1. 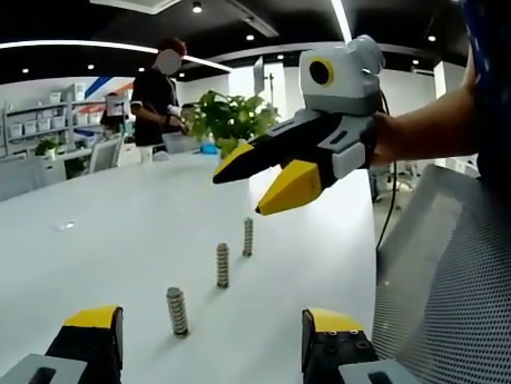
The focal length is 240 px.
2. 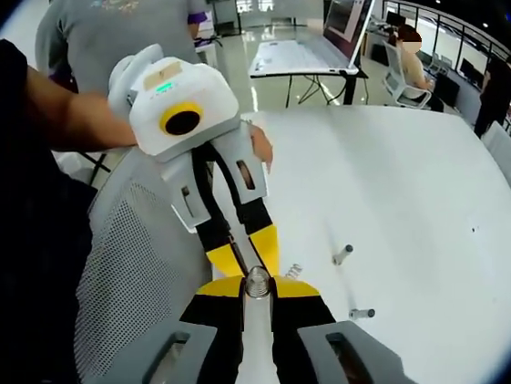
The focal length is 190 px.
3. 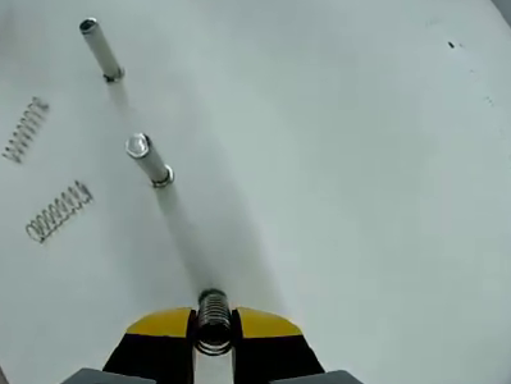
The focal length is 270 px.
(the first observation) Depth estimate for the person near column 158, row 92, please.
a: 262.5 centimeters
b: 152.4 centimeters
b

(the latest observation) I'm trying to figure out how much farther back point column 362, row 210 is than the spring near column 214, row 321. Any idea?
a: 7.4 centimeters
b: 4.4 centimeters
a

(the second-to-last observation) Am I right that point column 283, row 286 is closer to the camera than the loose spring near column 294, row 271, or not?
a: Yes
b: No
a

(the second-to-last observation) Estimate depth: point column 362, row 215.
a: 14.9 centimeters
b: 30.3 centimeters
b

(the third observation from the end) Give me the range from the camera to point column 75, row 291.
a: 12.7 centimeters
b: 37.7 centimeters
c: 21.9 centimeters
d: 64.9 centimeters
c

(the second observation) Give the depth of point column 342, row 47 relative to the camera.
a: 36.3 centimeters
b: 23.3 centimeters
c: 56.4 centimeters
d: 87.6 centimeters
a

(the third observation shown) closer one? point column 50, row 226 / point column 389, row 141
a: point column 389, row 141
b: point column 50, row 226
b

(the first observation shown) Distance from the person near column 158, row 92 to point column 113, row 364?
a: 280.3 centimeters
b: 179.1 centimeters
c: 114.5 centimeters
b

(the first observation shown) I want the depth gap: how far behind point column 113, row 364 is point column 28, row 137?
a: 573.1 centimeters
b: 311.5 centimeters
b

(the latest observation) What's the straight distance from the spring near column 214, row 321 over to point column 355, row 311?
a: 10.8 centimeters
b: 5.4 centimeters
a

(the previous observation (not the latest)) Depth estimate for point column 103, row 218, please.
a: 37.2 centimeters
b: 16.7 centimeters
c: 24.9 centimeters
b

